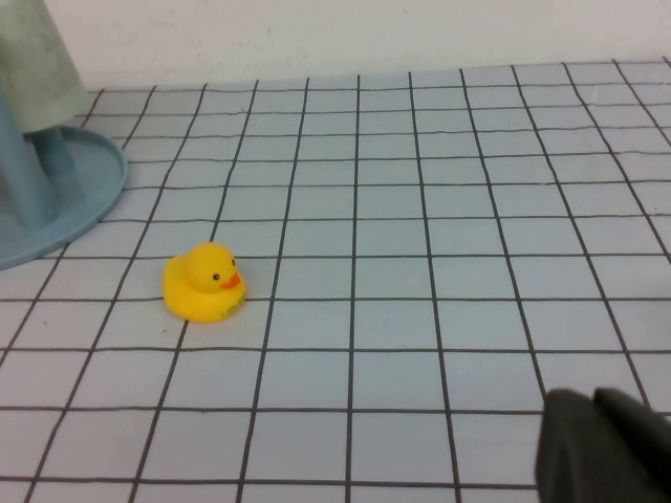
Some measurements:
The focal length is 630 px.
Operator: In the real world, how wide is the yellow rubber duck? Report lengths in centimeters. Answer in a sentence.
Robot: The breadth of the yellow rubber duck is about 3.9cm.
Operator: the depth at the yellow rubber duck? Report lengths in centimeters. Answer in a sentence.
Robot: The yellow rubber duck has a depth from the camera of 29.4cm.
